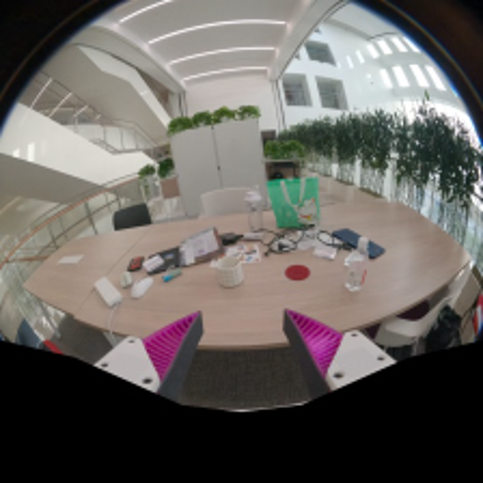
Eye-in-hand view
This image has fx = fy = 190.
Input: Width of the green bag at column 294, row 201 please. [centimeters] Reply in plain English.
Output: The breadth of the green bag at column 294, row 201 is about 23.0 cm.
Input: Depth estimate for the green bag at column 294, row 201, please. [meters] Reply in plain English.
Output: The z-distance from the camera to the green bag at column 294, row 201 is 0.883 m.
